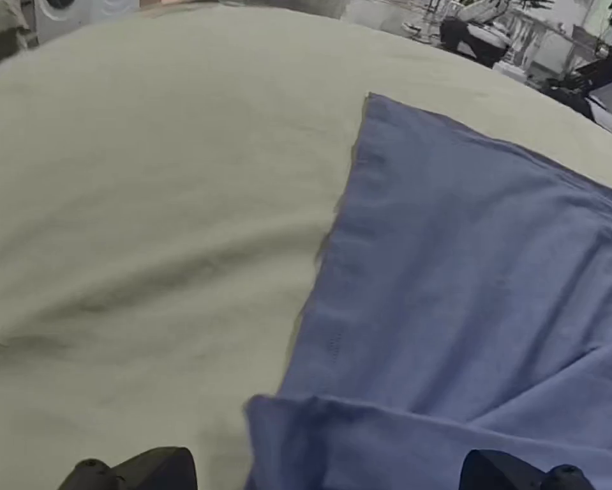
Of the two, the spot at pixel (547, 359) and the spot at pixel (84, 313), which one is farther back?

Between the spot at pixel (547, 359) and the spot at pixel (84, 313), the object deeper in the scene is the spot at pixel (547, 359).

For the log: distance between the spot at pixel (354, 306) and the spot at pixel (207, 69)? No need to be exact.

The spot at pixel (207, 69) lies at a distance from the spot at pixel (354, 306) of about 40 centimeters.

camera to the spot at pixel (328, 9) distance pls
No need to be exact.

Seen from the camera, the spot at pixel (328, 9) lies at a depth of 417 centimeters.

Between the spot at pixel (207, 69) and the spot at pixel (354, 306), what's closest to the camera?

For the spot at pixel (207, 69) versus the spot at pixel (354, 306), closer to the camera is the spot at pixel (354, 306).

What's the camera depth reading for the spot at pixel (223, 211)? No need to be exact.

The photo places the spot at pixel (223, 211) at a depth of 23 centimeters.

